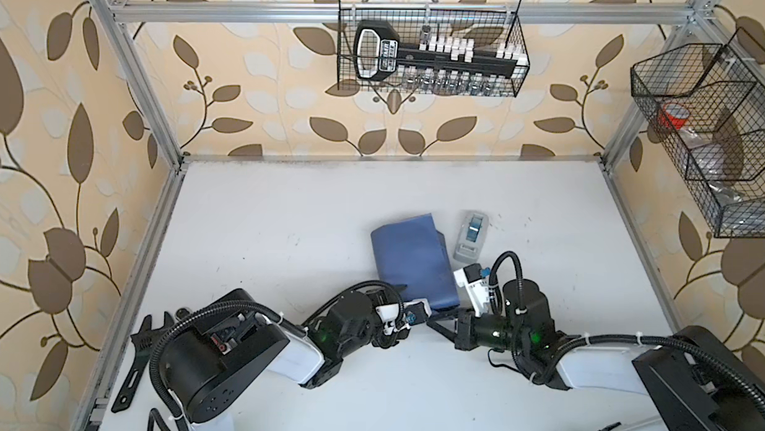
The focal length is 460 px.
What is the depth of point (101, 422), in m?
0.83
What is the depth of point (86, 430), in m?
0.83
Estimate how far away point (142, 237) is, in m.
1.13
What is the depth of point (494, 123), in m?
1.18
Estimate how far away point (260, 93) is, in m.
1.11
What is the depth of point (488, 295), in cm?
81.0
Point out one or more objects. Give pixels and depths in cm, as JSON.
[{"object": "blue wrapping paper sheet", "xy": [413, 255], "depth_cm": 95.3}, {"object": "grey tape dispenser", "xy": [473, 232], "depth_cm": 102.0}]
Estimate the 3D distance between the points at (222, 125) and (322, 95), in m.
0.28
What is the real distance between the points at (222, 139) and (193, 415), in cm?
88.0
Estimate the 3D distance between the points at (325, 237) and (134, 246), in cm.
45.7
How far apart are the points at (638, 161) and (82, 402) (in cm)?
136.1
